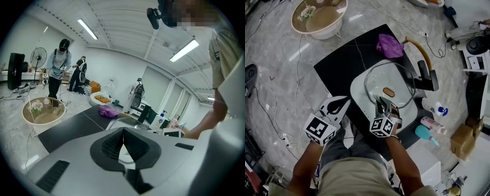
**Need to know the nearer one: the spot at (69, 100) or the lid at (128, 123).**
Comparing how far the spot at (69, 100) and the lid at (128, 123) are from the camera, the nearer is the lid at (128, 123).

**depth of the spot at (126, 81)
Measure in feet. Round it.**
The spot at (126, 81) lies at roughly 9 feet from the camera.

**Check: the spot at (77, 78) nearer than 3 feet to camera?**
No.

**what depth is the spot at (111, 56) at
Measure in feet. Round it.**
The z-distance from the camera to the spot at (111, 56) is 9 feet.

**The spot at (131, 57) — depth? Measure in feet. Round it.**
From the viewpoint of this photo, the spot at (131, 57) is 9 feet away.

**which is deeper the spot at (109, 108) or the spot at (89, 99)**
Of the spot at (109, 108) and the spot at (89, 99), the one sitting further away is the spot at (89, 99).

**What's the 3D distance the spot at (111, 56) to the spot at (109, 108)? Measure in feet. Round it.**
The straight-line distance between the spot at (111, 56) and the spot at (109, 108) is 11 feet.

